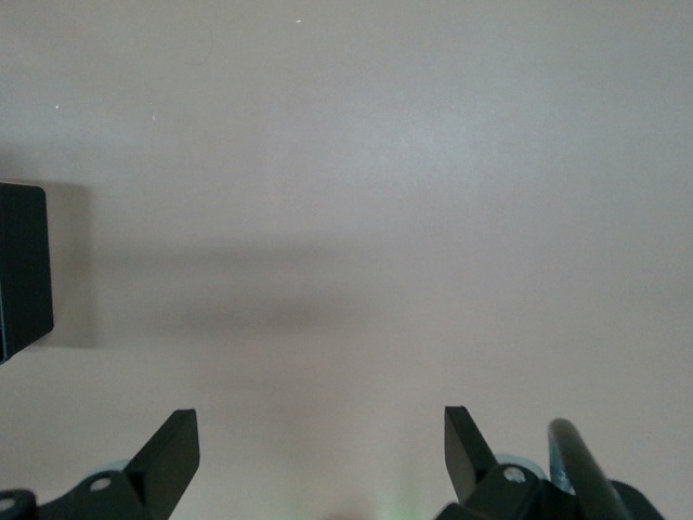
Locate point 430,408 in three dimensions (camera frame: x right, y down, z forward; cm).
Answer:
(12.9, 23.4, 66.4)

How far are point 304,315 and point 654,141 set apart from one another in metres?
0.560

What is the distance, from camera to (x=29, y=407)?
680mm

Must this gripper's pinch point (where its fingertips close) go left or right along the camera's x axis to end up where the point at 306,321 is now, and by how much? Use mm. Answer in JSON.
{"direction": "left", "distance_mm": 54}

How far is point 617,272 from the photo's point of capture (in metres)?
0.618

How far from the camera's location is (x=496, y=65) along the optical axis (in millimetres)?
571

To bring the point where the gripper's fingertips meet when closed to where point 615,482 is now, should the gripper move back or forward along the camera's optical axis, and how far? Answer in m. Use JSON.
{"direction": "back", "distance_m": 0.060}

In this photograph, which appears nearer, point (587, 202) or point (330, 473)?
point (587, 202)

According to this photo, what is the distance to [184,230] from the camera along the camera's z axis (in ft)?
2.042

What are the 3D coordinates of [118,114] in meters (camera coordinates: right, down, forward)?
(-0.330, -0.211, 0.595)

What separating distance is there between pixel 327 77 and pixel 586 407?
63.8 cm

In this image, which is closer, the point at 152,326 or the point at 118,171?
the point at 118,171

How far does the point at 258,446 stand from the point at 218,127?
0.504 meters

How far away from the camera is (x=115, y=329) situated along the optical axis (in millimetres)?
653

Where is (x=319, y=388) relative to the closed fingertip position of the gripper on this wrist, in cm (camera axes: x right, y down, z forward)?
(-3.6, 14.1, 49.9)

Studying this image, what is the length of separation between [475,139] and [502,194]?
3.47 inches

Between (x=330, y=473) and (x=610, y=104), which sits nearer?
(x=610, y=104)

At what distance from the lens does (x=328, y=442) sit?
67.9 centimetres

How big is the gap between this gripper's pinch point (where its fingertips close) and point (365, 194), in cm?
47.1

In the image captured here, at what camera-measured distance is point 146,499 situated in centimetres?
11.8

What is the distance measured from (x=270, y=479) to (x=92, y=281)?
0.428 m

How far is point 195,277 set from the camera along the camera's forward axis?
635mm

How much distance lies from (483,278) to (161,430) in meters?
0.553

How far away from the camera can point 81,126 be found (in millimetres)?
599

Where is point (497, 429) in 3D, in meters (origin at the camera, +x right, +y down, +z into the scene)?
(0.238, 0.269, 0.667)
